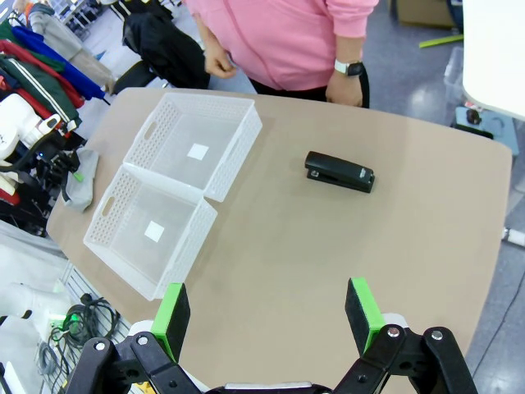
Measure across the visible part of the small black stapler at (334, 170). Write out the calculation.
Physical span ≈ 11.5 cm
Endpoints: (305, 163), (373, 180)
Span in pixels = √((373 - 305)² + (180 - 163)²) = 70 px
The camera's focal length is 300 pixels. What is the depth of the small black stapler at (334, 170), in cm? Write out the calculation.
Depth = focal length · physical span / span in pixels = 300 · 11.5 / 70 = 49.3 cm
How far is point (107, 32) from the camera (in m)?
3.826
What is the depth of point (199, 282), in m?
0.542
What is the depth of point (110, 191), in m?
0.649
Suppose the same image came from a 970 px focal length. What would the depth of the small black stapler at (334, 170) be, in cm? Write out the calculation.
Depth = focal length · physical span / span in pixels = 970 · 11.5 / 70 = 159.4 cm
